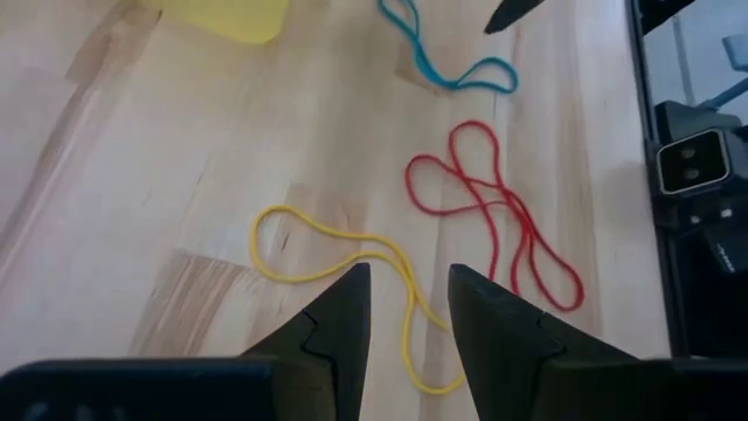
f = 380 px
Query: What's the planar correction from the current tool axis to the translucent yellow bin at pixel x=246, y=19?
[A] right 0.086 meters; up 0.087 meters
[B] left 0.086 meters; up 0.087 meters
[C] left 0.086 meters; down 0.087 meters
[D] right 0.086 meters; down 0.087 meters
Result: [B] left 0.086 meters; up 0.087 meters
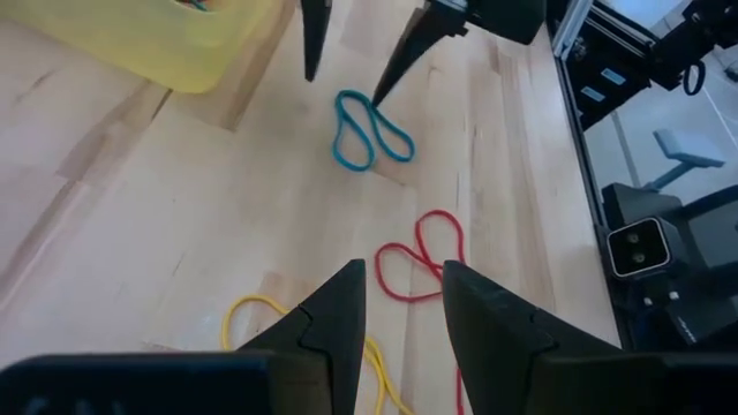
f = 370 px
Query: What's the planar correction from the current tool axis to the translucent yellow bin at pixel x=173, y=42?
[A] right 0.116 meters; up 0.073 meters
[B] left 0.116 meters; down 0.073 meters
[C] left 0.116 meters; up 0.073 meters
[D] right 0.116 meters; down 0.073 meters
Result: [C] left 0.116 meters; up 0.073 meters
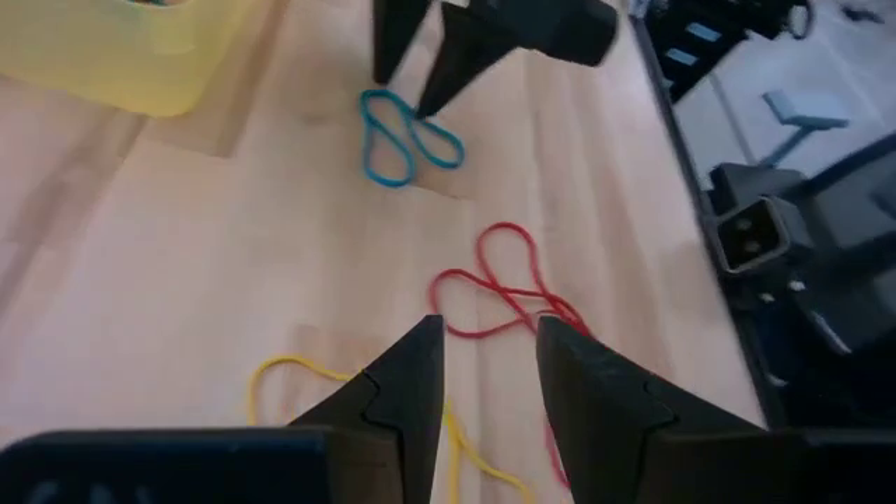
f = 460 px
Query: What's the planar correction from the current tool axis to the translucent yellow bin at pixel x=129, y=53?
[A] right 0.143 meters; up 0.071 meters
[B] left 0.143 meters; down 0.071 meters
[C] right 0.143 meters; down 0.071 meters
[D] left 0.143 meters; up 0.071 meters
Result: [D] left 0.143 meters; up 0.071 meters
